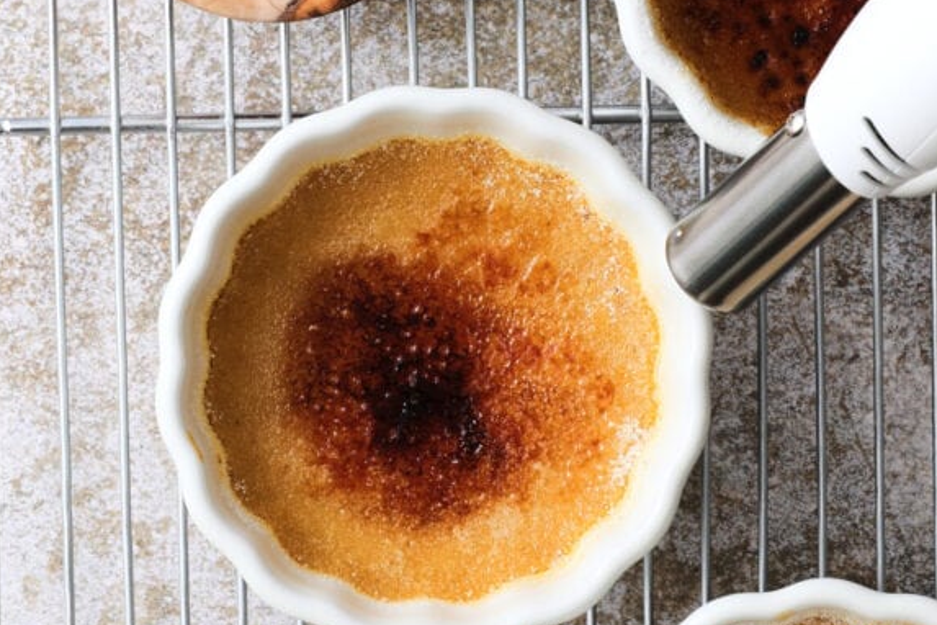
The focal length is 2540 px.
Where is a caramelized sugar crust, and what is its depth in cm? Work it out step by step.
Pixel: (430, 368)
Edge pixels: (357, 584), (506, 149)
Span in the image = √((506 − 357)² + (584 − 149)²) = 460 px
Real span ≈ 9.6 cm
Distance = focal length × real span / span in the image = 2540 × 9.6 / 460 = 53.0 cm
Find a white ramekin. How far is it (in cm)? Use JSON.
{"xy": [602, 539], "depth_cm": 52.2}
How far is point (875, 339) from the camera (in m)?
0.549
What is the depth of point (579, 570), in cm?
52.0
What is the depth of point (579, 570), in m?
0.520
